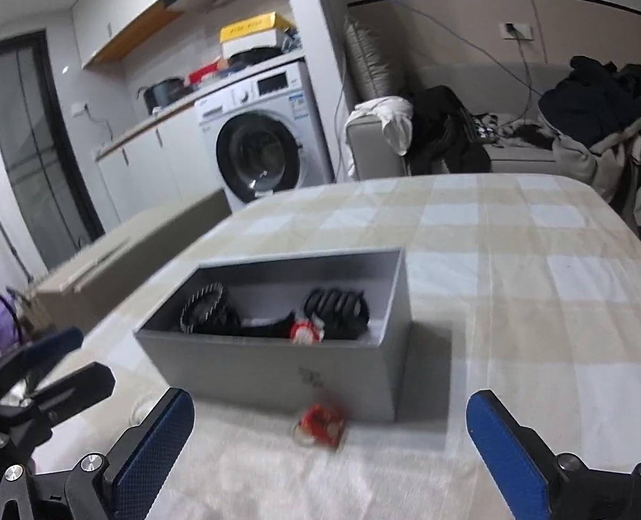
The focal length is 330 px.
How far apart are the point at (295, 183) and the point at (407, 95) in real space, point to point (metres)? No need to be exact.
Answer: 0.67m
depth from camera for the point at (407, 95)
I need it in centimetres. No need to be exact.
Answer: 134cm
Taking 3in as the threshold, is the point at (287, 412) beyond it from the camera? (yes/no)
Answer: Yes
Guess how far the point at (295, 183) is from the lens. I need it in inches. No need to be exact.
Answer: 56in
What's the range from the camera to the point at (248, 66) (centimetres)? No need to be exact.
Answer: 138cm
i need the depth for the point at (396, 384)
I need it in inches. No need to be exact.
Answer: 7in
